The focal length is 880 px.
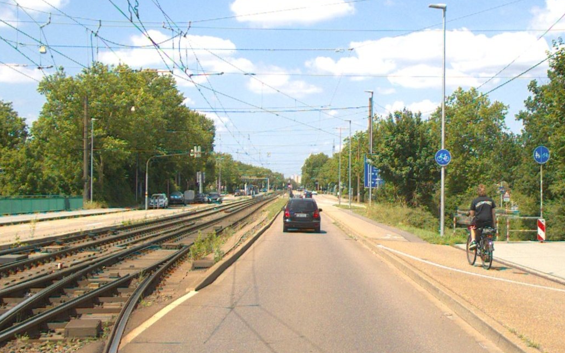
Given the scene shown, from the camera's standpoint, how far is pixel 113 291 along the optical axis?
15.0 metres

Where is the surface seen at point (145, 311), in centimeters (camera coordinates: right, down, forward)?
(-174, 164, 1137)

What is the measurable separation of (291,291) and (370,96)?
49.4 metres

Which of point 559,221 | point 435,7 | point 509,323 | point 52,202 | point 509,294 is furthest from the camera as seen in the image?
point 52,202

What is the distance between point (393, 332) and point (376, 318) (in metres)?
1.21

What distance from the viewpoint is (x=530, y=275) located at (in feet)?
58.0

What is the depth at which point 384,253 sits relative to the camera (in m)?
24.7

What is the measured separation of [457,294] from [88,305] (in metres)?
5.34

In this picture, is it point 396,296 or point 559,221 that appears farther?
point 559,221

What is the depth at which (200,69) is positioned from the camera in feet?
101

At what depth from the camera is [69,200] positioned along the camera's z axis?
80.1m

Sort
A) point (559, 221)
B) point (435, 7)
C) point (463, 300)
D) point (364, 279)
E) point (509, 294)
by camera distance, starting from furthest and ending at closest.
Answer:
point (559, 221), point (435, 7), point (364, 279), point (509, 294), point (463, 300)

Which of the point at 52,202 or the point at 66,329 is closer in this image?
the point at 66,329

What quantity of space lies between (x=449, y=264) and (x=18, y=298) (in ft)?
31.7

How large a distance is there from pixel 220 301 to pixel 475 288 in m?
4.16

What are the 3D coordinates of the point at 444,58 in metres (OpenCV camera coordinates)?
(6.23, -4.34, 33.64)

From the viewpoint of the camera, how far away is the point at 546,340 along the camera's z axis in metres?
8.56

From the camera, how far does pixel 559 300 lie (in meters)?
12.7

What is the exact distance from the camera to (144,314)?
11.2 m

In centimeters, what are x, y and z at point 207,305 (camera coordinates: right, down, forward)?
(-104, 171, 1237)

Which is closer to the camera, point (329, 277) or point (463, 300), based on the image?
point (463, 300)

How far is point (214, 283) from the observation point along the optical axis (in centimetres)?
1616

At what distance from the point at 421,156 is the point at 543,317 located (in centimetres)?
3922
